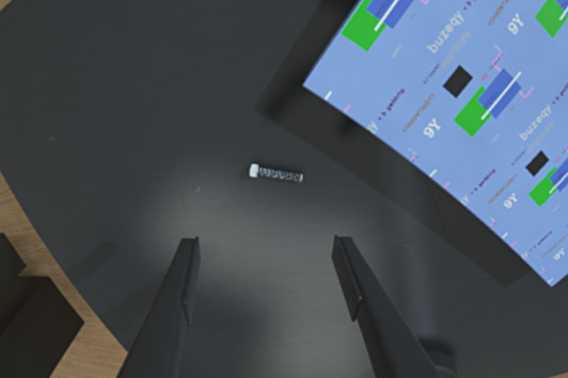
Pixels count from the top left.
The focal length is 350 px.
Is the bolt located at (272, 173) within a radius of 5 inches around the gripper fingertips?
yep
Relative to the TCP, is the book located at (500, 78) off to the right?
yep
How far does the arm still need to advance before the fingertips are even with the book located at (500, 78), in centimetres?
approx. 1.8 centimetres
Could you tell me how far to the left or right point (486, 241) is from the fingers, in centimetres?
16.6 centimetres to the right
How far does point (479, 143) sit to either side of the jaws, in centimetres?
11.6 centimetres to the right
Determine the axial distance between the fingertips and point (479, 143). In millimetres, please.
approx. 22 millimetres
